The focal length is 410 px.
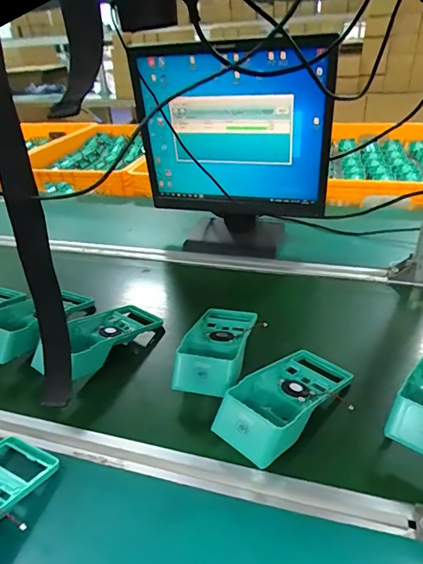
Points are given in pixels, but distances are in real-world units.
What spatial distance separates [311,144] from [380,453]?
0.519m

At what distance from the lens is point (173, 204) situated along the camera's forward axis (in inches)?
36.45

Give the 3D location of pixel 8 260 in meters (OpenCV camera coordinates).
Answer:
(-0.519, -0.054, 1.043)

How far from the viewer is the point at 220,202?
0.881 m

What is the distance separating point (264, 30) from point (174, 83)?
0.586ft

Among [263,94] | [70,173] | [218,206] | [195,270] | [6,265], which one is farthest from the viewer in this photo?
[70,173]

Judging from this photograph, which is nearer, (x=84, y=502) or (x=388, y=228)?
(x=84, y=502)

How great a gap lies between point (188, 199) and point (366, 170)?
0.727 m

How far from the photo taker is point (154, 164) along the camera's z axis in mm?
866

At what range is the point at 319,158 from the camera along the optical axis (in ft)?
2.412

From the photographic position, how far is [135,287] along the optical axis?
2.821 ft

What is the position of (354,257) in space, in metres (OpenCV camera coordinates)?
(0.317, -0.054, 0.904)

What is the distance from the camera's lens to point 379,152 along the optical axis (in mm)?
1440

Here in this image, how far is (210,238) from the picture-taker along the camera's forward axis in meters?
0.904

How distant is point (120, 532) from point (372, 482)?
10.15 inches

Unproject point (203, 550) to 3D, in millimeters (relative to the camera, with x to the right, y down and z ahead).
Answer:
(-7, 245, 373)

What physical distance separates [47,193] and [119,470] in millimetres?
1075

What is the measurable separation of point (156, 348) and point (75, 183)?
0.852 metres

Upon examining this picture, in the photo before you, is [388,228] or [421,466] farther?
[388,228]

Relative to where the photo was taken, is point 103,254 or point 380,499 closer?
point 380,499

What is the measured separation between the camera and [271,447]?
42.1cm

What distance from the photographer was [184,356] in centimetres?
52.1

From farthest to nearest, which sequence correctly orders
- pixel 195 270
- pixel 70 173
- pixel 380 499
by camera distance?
pixel 70 173 → pixel 195 270 → pixel 380 499
